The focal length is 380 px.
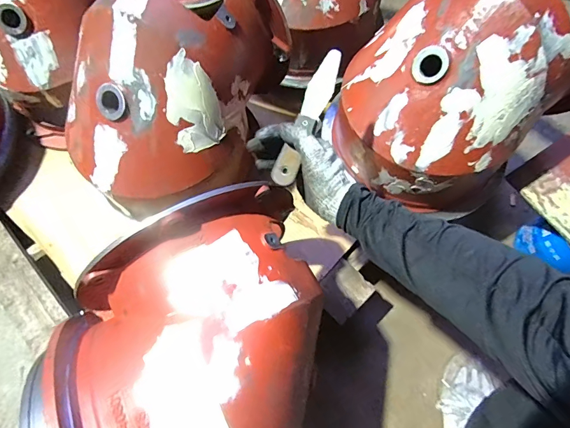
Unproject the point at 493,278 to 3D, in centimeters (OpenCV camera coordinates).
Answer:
(18.8, 5.8, 34.3)

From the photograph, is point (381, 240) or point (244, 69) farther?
point (244, 69)

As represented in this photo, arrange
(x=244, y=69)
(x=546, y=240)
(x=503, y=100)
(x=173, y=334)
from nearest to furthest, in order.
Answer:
(x=173, y=334), (x=503, y=100), (x=244, y=69), (x=546, y=240)

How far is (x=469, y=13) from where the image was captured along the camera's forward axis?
518 mm

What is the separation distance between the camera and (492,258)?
0.355 metres

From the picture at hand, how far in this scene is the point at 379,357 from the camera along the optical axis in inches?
30.06

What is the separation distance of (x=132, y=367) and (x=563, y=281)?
1.322ft

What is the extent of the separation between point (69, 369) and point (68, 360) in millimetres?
12

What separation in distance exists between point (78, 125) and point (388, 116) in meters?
0.481

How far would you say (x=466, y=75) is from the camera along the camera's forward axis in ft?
1.722

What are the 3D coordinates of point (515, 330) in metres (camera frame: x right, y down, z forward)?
(0.199, 0.101, 0.327)

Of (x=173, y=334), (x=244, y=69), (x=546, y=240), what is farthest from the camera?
(x=546, y=240)

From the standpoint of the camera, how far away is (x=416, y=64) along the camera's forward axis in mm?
555

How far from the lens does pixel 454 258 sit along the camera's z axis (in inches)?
14.41

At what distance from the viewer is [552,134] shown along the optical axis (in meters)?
0.905

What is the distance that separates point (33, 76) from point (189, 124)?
36.3 centimetres

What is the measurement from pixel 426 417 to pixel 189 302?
1.898ft

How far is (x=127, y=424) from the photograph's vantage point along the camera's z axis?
342mm

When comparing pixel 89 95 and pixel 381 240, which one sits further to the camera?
pixel 89 95

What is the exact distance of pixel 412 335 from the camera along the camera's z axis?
2.575 ft

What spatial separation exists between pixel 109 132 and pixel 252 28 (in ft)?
0.872

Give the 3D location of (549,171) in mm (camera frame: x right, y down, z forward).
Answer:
(488, -79, 709)

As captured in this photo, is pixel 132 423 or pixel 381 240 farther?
pixel 381 240
